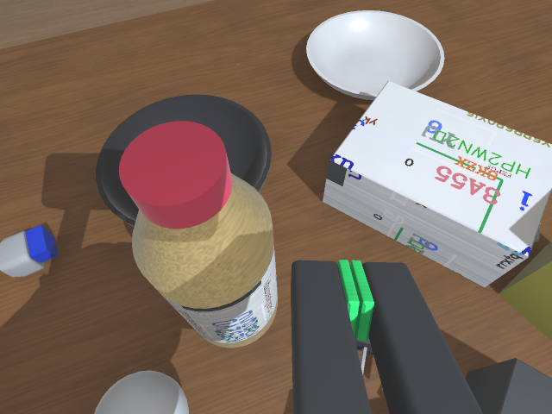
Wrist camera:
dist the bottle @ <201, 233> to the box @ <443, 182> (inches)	5.9
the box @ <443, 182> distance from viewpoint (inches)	7.9
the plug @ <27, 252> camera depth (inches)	8.6
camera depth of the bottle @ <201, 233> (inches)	4.3
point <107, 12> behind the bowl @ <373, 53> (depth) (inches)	46.4
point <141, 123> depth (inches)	10.2
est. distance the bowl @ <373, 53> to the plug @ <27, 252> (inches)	12.3
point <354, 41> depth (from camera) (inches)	13.2
